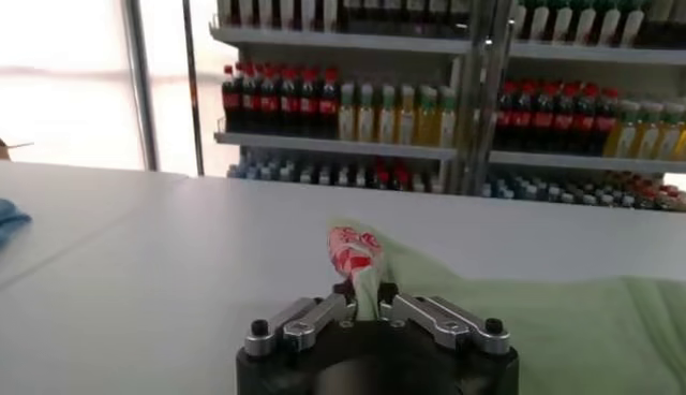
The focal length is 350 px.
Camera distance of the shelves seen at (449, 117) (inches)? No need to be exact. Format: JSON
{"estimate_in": 48}
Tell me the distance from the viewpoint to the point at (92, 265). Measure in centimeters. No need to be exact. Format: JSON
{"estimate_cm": 35}
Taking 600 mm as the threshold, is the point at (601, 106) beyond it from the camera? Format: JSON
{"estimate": true}
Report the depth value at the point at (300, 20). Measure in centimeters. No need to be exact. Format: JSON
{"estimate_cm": 118}
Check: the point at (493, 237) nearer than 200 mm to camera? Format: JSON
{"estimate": false}
